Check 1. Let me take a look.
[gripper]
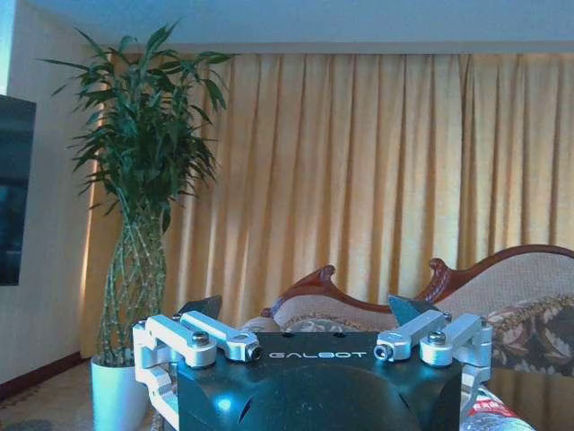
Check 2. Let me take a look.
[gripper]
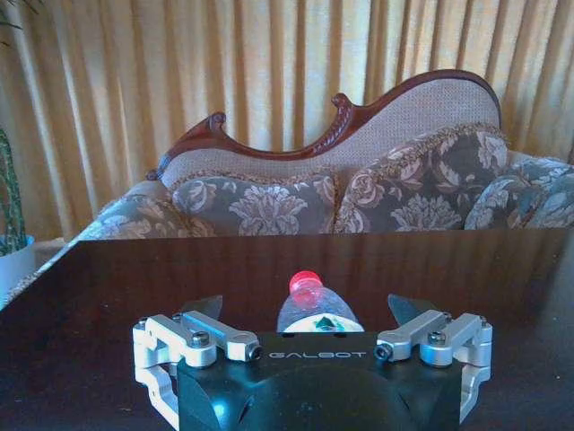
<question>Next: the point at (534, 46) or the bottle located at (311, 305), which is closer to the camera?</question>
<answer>the bottle located at (311, 305)</answer>
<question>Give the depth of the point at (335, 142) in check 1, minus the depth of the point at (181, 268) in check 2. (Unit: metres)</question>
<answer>2.02 m</answer>
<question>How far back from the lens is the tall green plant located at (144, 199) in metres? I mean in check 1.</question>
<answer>1.88 m</answer>
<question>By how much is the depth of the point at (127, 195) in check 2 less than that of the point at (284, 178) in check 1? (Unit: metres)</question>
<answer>1.06 m</answer>
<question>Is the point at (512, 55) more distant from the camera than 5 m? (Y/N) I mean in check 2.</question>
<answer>N</answer>
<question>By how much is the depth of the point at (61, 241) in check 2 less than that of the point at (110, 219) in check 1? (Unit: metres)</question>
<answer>0.42 m</answer>
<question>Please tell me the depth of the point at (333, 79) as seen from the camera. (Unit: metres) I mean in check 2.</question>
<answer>2.08 m</answer>
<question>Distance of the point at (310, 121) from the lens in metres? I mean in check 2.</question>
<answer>2.16 m</answer>
